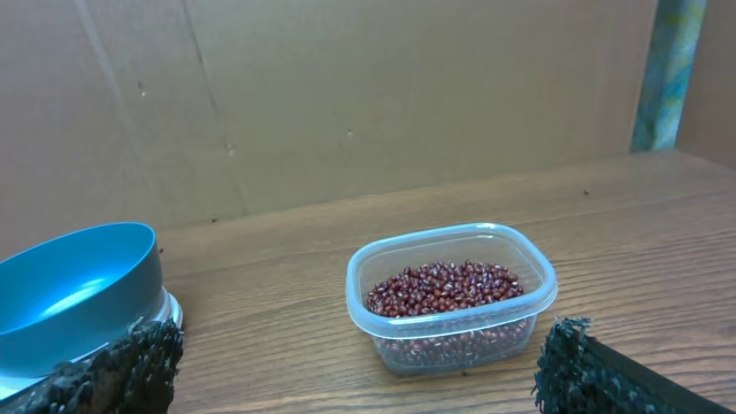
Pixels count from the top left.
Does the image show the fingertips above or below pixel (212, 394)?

above

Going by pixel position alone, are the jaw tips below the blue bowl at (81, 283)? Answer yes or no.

yes

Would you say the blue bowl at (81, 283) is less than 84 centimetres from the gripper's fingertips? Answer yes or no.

yes

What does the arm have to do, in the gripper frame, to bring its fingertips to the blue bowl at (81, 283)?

30.8 centimetres left; 17.1 centimetres down; 25.4 centimetres forward

